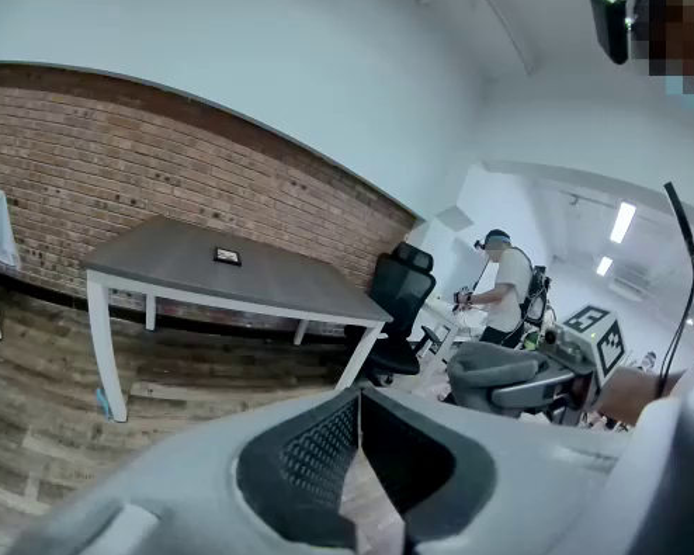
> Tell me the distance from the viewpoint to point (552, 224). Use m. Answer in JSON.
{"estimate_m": 3.17}
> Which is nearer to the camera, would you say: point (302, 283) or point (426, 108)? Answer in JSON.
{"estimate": "point (302, 283)"}
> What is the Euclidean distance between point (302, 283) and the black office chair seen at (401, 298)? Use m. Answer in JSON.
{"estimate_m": 0.98}
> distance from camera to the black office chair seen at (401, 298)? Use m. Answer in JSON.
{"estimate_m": 1.71}
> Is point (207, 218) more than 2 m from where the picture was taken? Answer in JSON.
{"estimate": false}
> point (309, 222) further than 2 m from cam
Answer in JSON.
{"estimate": false}
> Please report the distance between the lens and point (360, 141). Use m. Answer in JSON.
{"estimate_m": 1.30}
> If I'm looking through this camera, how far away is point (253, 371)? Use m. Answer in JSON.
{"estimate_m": 1.30}
